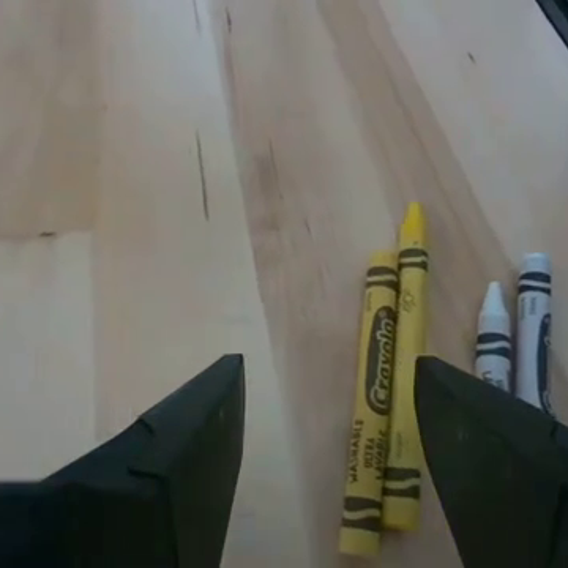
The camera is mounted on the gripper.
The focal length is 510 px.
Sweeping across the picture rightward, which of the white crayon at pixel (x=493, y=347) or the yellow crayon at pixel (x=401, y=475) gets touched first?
the yellow crayon

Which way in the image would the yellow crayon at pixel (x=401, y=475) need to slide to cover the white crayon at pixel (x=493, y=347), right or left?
right

